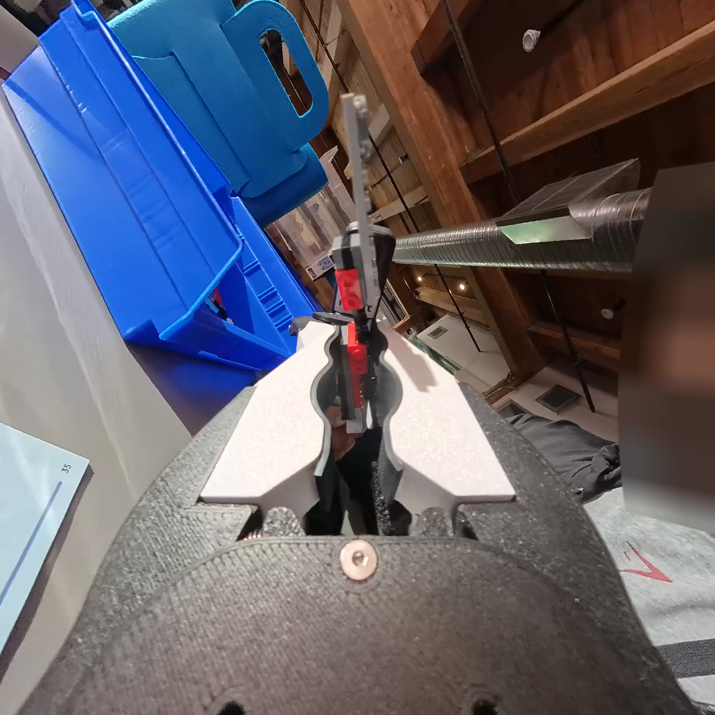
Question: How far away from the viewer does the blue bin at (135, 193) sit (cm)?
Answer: Approx. 20.5 centimeters.

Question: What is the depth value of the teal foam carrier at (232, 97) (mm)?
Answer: Approx. 477 millimeters.

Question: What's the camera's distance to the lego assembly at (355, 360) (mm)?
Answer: Approx. 135 millimeters.

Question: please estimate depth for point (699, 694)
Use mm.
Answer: Approx. 188 millimeters.

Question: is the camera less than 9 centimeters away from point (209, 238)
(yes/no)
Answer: No.

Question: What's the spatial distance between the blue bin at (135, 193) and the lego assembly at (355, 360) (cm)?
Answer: Approx. 20.2 centimeters.

